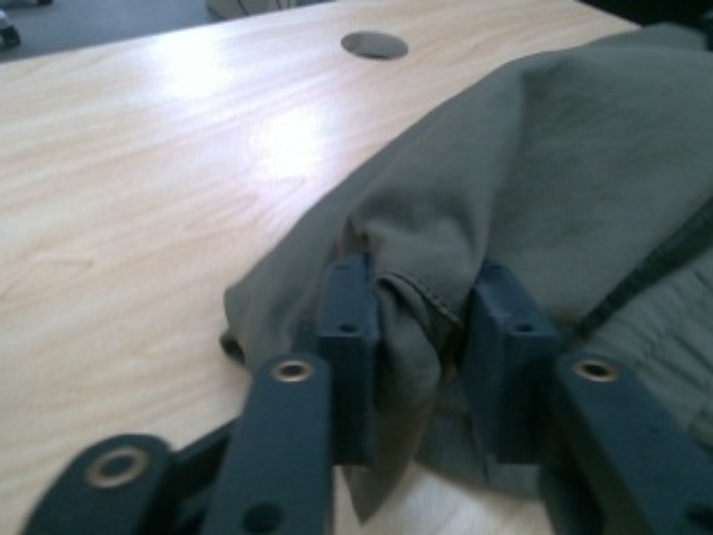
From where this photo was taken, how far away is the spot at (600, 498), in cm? 5.5 centimetres
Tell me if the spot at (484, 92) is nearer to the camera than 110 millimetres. no
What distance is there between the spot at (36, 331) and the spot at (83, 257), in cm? 3.5 centimetres
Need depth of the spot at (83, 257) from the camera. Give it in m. 0.190 metres
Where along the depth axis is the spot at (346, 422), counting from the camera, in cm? 7.9 centimetres
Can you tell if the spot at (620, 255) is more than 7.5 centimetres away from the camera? yes
